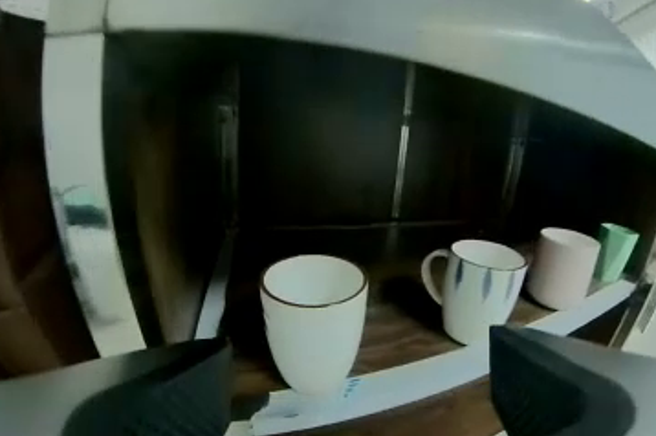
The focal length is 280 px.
How far from the camera would you say the white mug seen at (316, 321) is? Report lengths in centimeters.
17.4 cm.
Could you tell me the width of the white mug seen at (316, 321)? Report lengths in centimeters.
7.1 cm.
Checking: how far is the pale cup seen at (565, 268) from my camera right now? Report lengths in centimeters.
30.3 cm.
Please report the distance between the lens and the green cup seen at (616, 250). Report lengths in centimeters.
37.5 cm.
From the pale cup seen at (565, 268), how far is the green cup seen at (616, 250)? Report lengths in centimeters.
19.4 cm.
